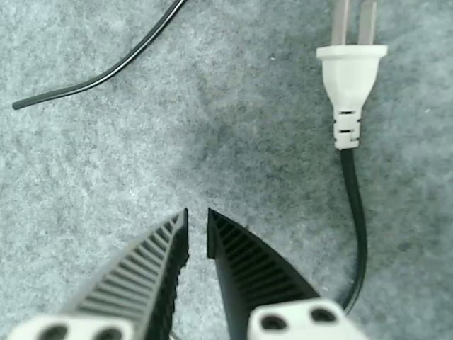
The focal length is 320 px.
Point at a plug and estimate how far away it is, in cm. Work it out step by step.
Position in the image: (350, 65)
Edges: (322, 64), (375, 80)
Size in pixels = sqrt((375 - 322)**2 + (80 - 64)**2) = 55 px
Real size ~ 2.1 cm
Depth = focal length * real size / size in pixels = 320 * 2.1 / 55 = 12.2 cm
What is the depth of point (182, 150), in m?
0.151
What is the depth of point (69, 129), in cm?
16.9
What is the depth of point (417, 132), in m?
0.123
